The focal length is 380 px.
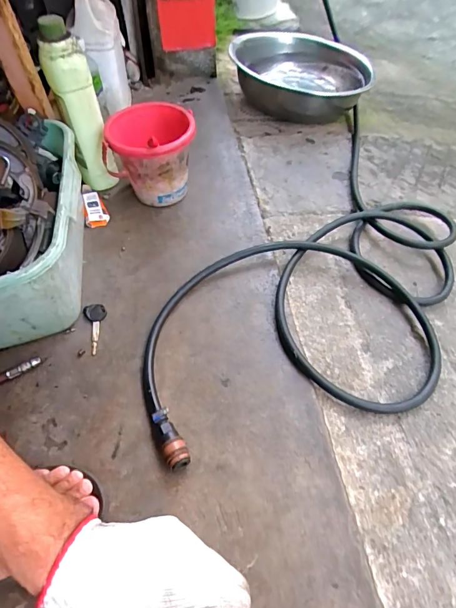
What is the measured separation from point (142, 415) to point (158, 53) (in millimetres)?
917

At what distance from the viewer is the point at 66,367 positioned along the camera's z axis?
534 millimetres

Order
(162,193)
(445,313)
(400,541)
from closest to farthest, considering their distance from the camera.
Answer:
(400,541), (445,313), (162,193)

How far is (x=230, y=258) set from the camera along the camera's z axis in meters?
0.618

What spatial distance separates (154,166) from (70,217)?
200 mm

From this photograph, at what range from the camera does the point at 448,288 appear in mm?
635

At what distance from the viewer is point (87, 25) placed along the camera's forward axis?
692mm

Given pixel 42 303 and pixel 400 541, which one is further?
pixel 42 303

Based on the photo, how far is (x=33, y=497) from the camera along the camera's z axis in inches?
10.33

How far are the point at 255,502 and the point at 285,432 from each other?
8.5 cm

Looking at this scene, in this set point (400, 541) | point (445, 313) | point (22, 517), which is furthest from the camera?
point (445, 313)

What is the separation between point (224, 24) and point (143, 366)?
1.249 metres

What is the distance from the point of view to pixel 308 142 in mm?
881

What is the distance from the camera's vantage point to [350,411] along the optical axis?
1.636 ft

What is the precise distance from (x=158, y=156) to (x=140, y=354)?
1.036 feet

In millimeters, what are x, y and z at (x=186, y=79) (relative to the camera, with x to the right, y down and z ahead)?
(-111, -598, 1024)

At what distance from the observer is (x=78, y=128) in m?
0.651

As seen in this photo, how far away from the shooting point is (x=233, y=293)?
60.6 centimetres

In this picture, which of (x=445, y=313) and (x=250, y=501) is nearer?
(x=250, y=501)

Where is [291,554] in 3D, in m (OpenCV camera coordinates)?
(0.066, 0.260, 0.399)

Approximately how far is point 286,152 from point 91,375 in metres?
0.616

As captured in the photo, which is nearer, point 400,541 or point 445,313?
point 400,541

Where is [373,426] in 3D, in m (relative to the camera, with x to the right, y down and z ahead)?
(0.185, 0.156, 0.490)
